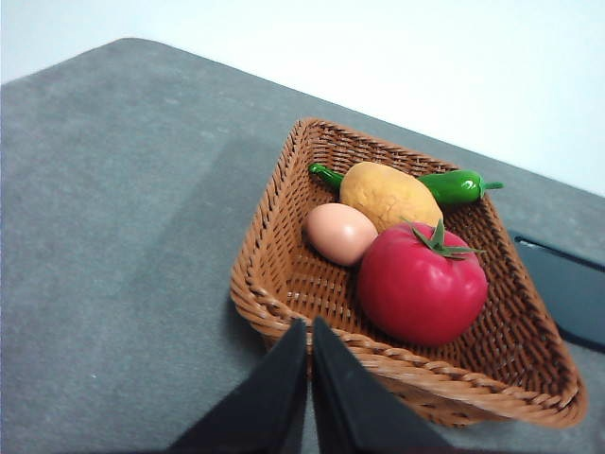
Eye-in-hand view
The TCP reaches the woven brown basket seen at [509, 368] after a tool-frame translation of 120 mm to the right, 101 mm down and 111 mm forward.
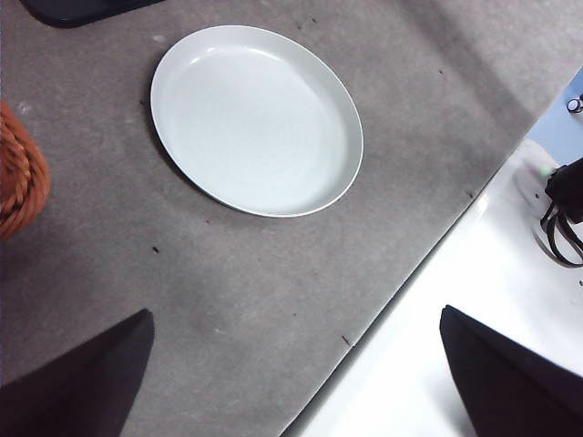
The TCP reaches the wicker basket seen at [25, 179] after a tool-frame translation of 145 mm to the left, 14 mm up and 107 mm forward.
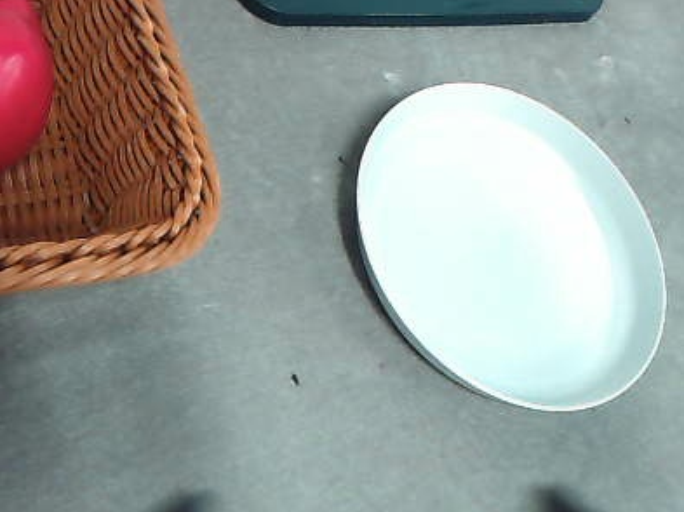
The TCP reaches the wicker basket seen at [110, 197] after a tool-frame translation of 106 mm to the left, 6 mm up and 210 mm forward.
